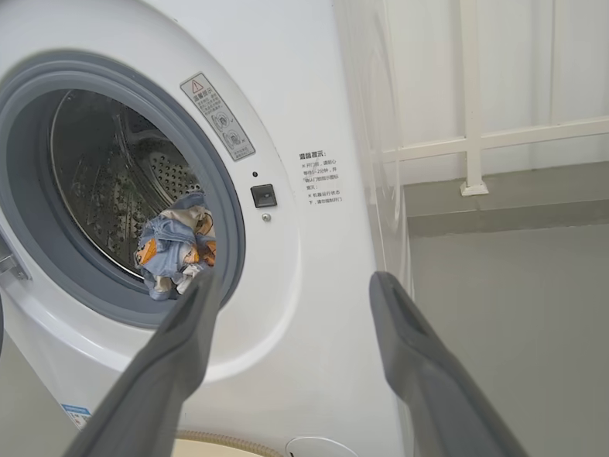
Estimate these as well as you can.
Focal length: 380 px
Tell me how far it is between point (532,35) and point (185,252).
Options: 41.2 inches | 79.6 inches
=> 41.2 inches
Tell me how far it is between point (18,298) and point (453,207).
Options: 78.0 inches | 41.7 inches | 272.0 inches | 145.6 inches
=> 41.7 inches
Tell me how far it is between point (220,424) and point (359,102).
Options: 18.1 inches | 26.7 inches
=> 18.1 inches
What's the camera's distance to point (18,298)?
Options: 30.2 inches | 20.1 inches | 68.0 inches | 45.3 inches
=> 20.1 inches
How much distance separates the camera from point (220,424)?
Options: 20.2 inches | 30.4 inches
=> 20.2 inches
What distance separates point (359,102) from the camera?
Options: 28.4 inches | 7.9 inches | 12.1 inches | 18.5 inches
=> 12.1 inches
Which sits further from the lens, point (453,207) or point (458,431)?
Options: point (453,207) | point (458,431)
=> point (453,207)
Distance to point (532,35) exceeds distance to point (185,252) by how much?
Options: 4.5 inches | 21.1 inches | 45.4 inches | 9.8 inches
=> 21.1 inches
